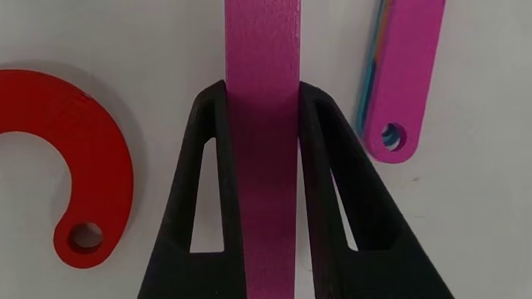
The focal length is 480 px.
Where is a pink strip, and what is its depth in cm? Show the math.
Location: (263, 3)
Endpoints: (227, 94), (297, 94)
Size in the image = 297 - 227 = 70 px
Actual size ~ 1.7 cm
Depth = focal length * actual size / size in the image = 480 * 1.7 / 70 = 11.7 cm
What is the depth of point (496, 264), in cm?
18.1
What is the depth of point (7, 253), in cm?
14.3
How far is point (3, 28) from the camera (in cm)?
14.6
